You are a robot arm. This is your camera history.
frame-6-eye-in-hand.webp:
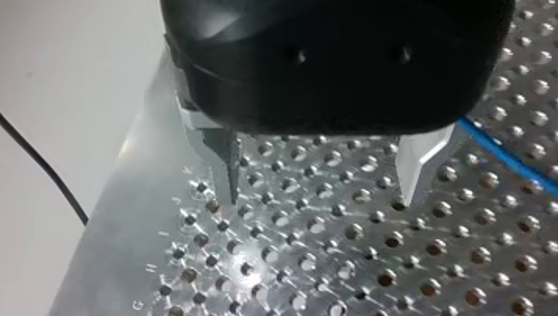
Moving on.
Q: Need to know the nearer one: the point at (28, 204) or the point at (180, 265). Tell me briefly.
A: It's the point at (180, 265).
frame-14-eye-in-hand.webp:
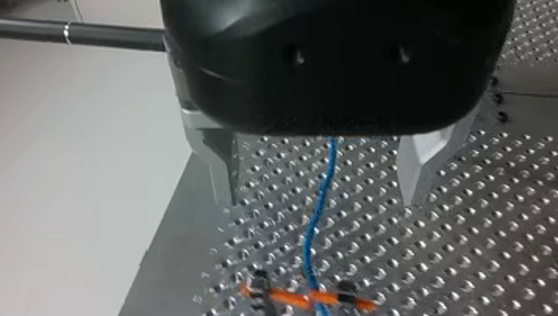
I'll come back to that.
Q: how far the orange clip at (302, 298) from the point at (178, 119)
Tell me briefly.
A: Estimated: 51.9 inches.
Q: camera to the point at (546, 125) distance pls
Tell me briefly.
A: 17.8 inches from the camera.
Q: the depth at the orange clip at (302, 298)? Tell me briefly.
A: Its depth is about 12.5 inches.
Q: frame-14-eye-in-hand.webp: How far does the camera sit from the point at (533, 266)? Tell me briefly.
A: Maybe 13.3 inches.
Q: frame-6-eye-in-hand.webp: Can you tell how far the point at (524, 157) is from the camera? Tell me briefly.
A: It's 9.4 inches away.
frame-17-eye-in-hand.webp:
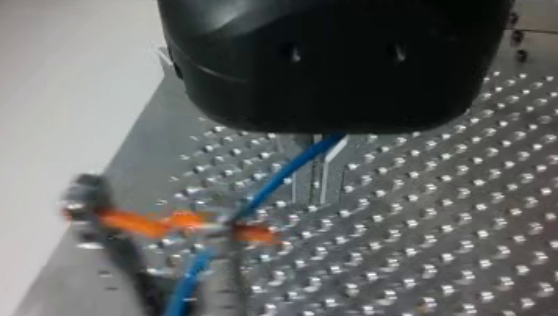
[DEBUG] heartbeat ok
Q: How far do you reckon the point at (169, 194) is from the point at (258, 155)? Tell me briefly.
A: Estimated: 2.5 inches.
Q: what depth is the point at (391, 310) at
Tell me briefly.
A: About 9.5 inches.
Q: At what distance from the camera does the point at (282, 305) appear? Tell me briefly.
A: That's 9.6 inches.
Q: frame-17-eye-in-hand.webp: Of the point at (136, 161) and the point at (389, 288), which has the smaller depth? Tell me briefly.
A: The point at (389, 288) is nearer the lens.
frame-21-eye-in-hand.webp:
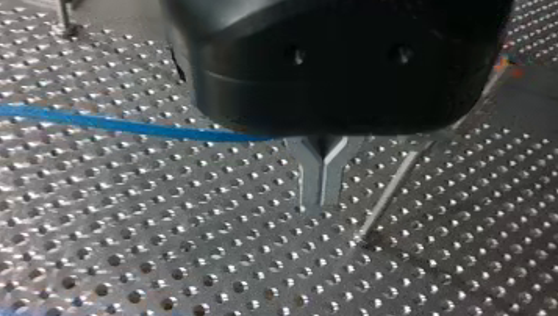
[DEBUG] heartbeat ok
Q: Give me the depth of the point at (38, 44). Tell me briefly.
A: 16.1 inches, roughly.
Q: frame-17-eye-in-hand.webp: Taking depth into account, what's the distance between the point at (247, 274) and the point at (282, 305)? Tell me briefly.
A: Best guess: 1.0 inches.
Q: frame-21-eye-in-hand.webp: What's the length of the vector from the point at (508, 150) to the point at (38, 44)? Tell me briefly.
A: The distance is about 16.6 inches.
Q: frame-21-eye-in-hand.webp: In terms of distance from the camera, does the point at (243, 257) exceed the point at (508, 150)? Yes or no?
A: No.
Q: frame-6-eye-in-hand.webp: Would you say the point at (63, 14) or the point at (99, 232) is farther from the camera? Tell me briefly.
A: The point at (63, 14) lies farther out.
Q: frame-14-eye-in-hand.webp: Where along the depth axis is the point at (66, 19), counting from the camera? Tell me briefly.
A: I'd estimate 79.1 inches.
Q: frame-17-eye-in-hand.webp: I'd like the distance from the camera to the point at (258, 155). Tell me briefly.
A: The point at (258, 155) sits about 12.6 inches away.
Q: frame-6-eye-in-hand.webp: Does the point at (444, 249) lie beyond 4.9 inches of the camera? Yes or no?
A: Yes.
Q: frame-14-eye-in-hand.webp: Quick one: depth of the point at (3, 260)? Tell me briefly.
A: Roughly 46.4 inches.
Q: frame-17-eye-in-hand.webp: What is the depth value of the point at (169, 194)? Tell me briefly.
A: The point at (169, 194) sits about 11.8 inches away.
